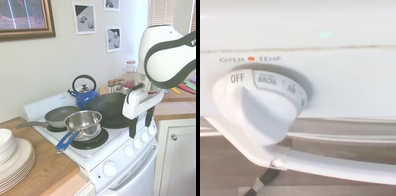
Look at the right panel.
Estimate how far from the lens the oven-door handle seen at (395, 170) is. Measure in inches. About 15.4 inches.
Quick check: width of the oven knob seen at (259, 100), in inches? About 2.2 inches.
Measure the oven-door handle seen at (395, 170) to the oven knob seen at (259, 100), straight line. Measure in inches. About 5.8 inches.
